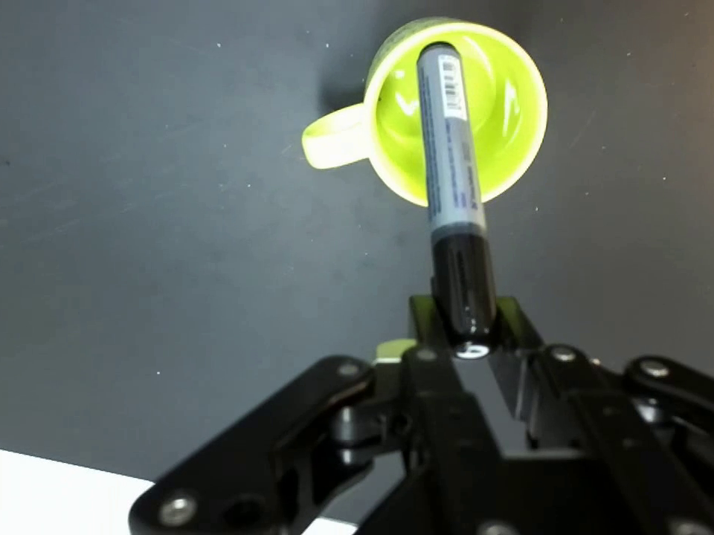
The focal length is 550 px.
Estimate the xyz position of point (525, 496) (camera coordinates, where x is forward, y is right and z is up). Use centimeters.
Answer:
(8.2, 2.5, -3.5)

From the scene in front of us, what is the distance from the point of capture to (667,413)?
0.113 meters

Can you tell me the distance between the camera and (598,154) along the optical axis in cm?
35.8

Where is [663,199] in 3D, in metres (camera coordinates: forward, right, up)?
(0.371, 0.210, 0.047)

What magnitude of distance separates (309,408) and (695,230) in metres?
0.375

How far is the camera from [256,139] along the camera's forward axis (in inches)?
14.12

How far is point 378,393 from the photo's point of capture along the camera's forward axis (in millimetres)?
120

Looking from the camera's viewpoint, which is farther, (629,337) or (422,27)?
(629,337)

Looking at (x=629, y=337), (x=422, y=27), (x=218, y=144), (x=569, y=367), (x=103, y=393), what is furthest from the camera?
(x=103, y=393)

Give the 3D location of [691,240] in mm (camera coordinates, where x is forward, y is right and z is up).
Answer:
(385, 238, 19)

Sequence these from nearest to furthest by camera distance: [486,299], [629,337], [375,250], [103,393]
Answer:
[486,299]
[375,250]
[629,337]
[103,393]

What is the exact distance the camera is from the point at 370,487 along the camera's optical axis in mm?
503

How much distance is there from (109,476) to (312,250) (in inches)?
11.87

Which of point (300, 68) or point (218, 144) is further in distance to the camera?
point (218, 144)

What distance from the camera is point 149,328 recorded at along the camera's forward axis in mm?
427

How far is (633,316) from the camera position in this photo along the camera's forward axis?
415 mm

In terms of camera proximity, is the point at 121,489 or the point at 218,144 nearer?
the point at 218,144

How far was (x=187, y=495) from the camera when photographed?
0.084m

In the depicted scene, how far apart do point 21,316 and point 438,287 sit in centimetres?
38.3

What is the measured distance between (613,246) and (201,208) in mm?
292

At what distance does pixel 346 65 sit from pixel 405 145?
0.258 feet

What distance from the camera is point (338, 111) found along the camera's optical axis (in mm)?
324

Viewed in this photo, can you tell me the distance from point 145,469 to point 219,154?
30.8 centimetres
